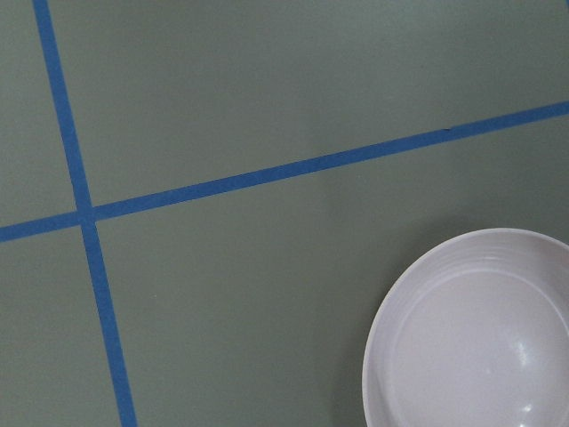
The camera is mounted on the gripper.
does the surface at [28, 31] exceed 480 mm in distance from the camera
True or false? False.
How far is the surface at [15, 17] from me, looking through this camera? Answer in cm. Around 29 cm.
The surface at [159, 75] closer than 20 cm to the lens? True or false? False.
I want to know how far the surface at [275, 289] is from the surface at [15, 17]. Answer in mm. Estimated: 263 mm.
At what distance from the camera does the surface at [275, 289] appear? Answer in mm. Roughly 288 mm from the viewpoint.
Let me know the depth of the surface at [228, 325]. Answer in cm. It's about 28 cm away.
